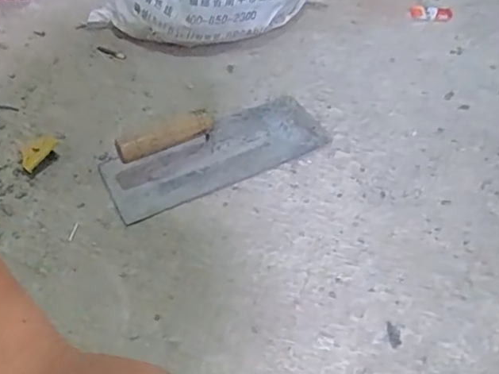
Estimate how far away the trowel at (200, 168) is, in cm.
67.6
